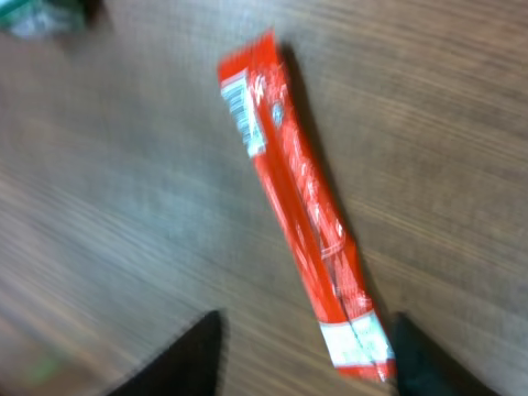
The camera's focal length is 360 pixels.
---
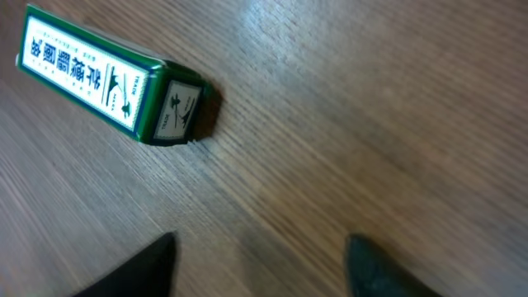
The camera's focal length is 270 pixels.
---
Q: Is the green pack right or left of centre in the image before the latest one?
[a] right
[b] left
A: [b] left
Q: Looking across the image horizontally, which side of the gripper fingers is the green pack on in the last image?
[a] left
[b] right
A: [a] left
